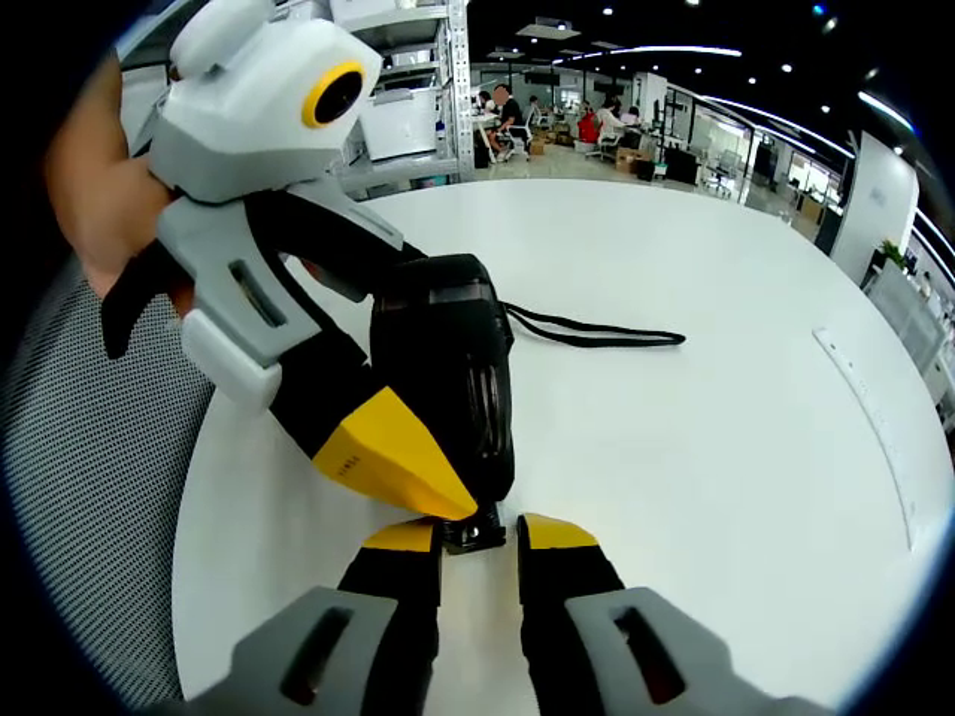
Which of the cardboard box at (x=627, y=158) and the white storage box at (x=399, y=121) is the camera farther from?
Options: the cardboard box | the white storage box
the cardboard box
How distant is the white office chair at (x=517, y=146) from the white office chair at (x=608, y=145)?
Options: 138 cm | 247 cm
138 cm
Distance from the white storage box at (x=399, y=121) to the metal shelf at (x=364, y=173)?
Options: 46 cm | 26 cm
26 cm
